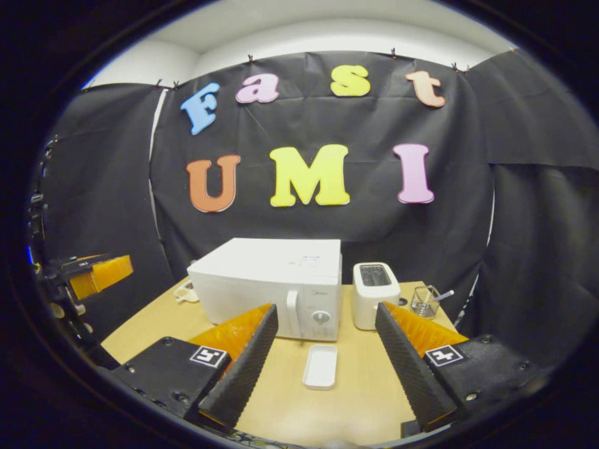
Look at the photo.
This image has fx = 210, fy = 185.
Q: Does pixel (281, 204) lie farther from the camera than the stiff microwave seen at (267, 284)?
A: Yes
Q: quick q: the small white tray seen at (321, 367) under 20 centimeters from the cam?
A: No
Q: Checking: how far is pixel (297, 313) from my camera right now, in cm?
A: Approximately 46.1 centimeters
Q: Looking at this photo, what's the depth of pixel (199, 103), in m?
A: Approximately 0.864 meters
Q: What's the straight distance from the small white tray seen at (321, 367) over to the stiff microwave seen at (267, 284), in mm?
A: Approximately 286 millimeters
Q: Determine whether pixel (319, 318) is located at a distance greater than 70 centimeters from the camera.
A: No
